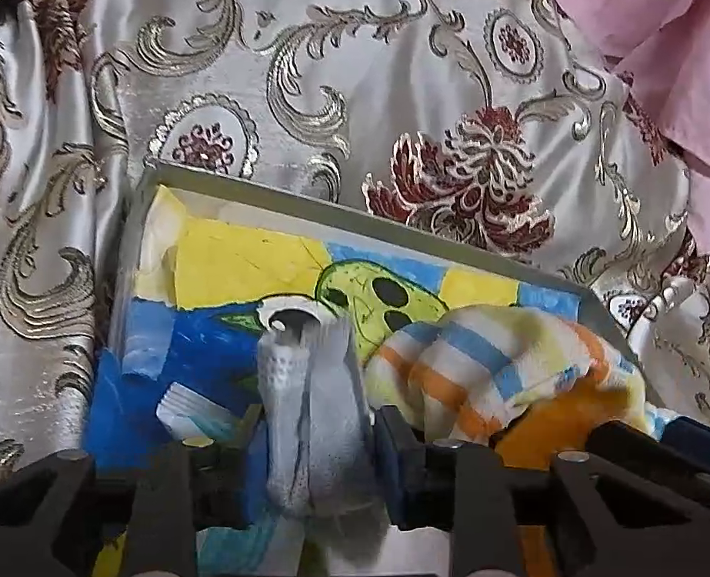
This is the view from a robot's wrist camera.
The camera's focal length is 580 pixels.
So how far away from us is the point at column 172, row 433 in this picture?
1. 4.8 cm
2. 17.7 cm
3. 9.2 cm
2. 17.7 cm
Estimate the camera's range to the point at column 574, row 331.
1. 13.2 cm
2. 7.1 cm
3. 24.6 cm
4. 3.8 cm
3. 24.6 cm
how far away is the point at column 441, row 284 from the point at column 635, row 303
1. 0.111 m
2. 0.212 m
2. 0.212 m
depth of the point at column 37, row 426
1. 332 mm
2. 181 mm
2. 181 mm
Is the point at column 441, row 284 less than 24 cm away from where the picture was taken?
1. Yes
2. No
2. No
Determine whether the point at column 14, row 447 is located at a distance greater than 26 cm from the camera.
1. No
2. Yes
1. No
